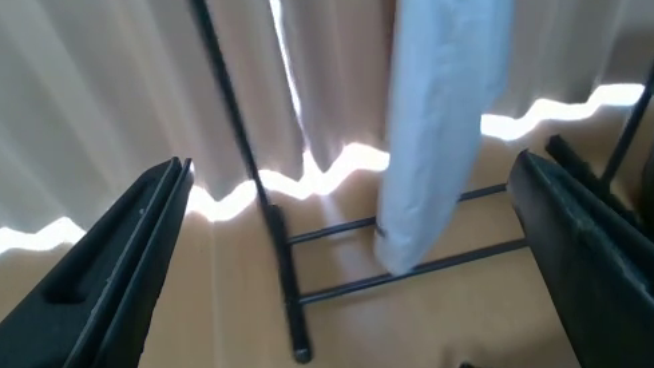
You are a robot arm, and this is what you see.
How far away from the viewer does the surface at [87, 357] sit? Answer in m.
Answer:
About 0.092 m.
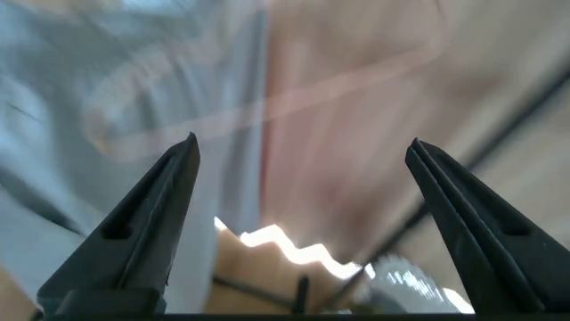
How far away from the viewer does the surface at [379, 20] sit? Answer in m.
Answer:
About 0.541 m.
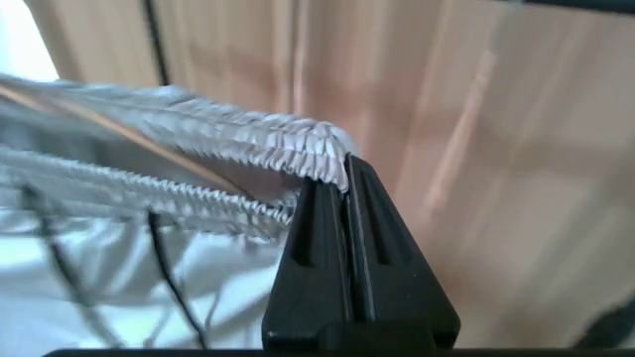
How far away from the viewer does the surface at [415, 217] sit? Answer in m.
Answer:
About 0.793 m.
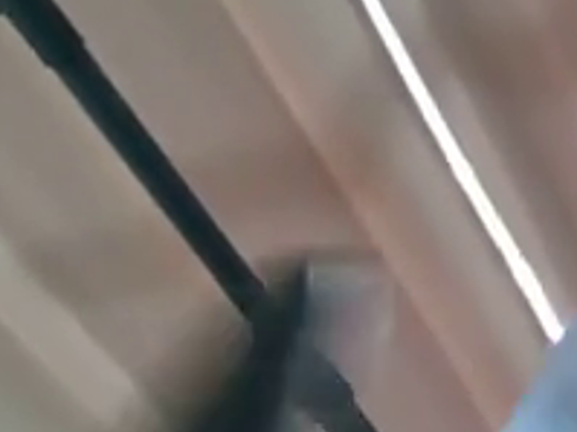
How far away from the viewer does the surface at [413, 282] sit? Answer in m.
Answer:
About 0.929 m.
